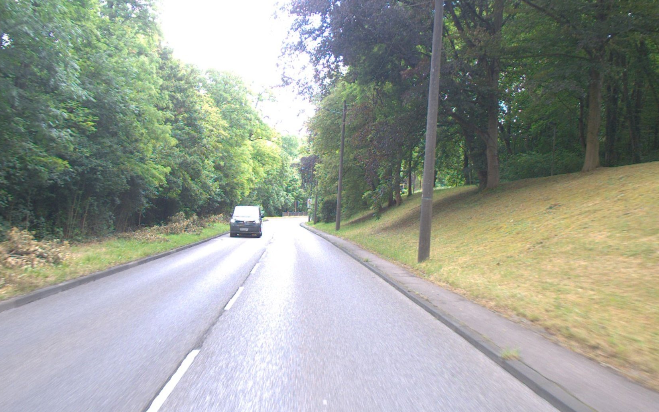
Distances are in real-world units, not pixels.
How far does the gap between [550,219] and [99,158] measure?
49.2ft

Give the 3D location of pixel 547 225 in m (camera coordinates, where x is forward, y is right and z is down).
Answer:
(17.73, 6.00, 0.52)

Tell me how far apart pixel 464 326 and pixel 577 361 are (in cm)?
214

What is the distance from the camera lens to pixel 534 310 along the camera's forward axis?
31.3 ft

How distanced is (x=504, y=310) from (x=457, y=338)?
2.47 metres

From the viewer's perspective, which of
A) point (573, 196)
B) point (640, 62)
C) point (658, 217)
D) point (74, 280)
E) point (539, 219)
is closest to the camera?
point (74, 280)

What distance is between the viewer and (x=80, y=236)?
2282 centimetres

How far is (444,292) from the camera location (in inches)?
489

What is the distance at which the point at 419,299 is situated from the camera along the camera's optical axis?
11.5 meters

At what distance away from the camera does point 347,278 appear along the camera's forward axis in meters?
15.5

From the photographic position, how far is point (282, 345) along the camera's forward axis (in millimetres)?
7518

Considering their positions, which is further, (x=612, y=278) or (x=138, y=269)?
(x=138, y=269)

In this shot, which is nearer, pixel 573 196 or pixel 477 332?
pixel 477 332

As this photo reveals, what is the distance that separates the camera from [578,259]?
12976mm

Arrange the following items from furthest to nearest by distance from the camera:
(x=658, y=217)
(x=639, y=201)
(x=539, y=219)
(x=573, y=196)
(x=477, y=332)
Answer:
(x=573, y=196) > (x=539, y=219) > (x=639, y=201) > (x=658, y=217) > (x=477, y=332)

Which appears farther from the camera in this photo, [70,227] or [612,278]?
[70,227]

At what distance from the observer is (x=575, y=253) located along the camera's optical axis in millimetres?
13607

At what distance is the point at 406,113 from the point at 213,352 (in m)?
29.2

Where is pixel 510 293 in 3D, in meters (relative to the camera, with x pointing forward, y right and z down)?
(11.05, 3.10, 1.43)

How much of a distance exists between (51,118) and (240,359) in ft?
51.0

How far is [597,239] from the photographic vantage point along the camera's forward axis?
561 inches

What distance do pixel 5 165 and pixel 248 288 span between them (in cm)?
861

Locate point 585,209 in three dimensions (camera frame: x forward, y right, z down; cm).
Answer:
(1786, 707, 9)
